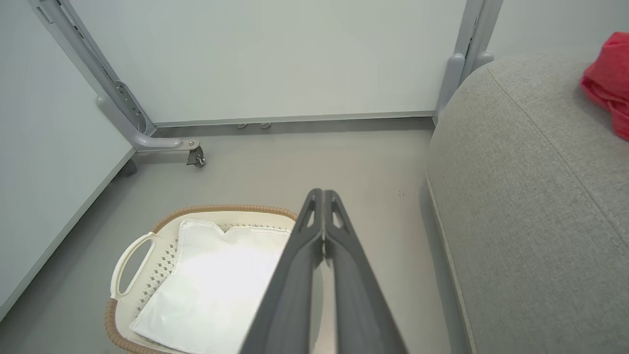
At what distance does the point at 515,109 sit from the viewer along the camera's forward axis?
10.65 inches

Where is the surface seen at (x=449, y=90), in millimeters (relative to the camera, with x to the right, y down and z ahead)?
(355, -225, 630)

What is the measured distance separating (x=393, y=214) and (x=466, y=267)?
0.25 meters

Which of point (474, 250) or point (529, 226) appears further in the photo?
point (474, 250)

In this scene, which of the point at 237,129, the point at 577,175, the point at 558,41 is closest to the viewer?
the point at 577,175

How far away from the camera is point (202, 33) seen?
0.60m

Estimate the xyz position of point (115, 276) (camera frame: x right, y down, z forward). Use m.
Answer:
(-0.306, 0.155, 0.360)

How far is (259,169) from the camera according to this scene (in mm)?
722

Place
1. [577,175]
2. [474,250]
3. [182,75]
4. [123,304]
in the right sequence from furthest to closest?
1. [182,75]
2. [123,304]
3. [474,250]
4. [577,175]

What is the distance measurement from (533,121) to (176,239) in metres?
0.57

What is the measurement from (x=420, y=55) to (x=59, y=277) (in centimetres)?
104.0

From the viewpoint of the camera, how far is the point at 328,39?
1.915 ft

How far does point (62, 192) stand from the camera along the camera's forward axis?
1.779ft

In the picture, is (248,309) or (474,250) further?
(248,309)

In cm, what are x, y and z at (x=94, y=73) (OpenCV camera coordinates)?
(-59.4, -27.4, 62.6)

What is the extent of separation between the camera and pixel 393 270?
18.75 inches

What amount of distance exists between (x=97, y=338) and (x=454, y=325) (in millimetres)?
674

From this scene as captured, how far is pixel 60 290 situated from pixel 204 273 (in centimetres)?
39.9

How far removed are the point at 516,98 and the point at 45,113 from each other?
870 mm

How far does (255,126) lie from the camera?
882 mm

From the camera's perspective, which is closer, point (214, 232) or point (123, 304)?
point (123, 304)

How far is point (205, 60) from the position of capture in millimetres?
650

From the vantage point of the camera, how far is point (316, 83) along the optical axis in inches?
26.35
